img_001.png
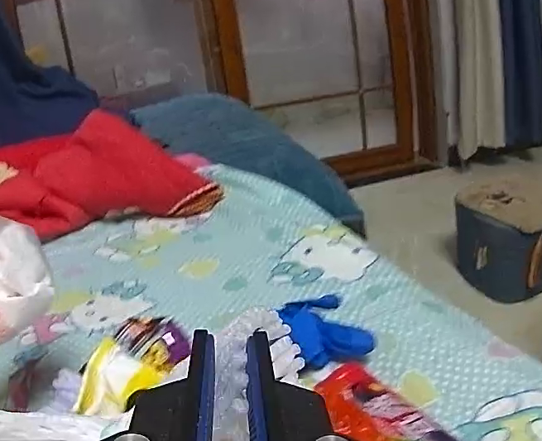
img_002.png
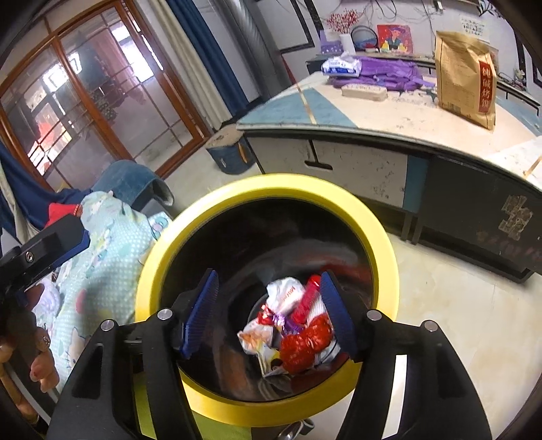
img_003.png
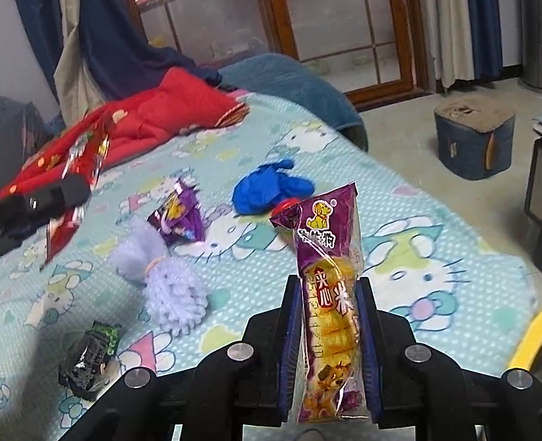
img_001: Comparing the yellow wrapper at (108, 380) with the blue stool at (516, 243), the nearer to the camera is the yellow wrapper.
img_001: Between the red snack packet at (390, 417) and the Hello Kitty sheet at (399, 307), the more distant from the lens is the Hello Kitty sheet.
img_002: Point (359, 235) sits 0.190 m from the camera.
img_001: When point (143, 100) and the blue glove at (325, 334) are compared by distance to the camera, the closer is the blue glove at (325, 334).
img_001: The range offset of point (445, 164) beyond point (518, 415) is 1.883 m.
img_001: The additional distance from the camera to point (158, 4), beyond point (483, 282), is 0.441 m.
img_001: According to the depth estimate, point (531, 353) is 1.045 m from the camera.
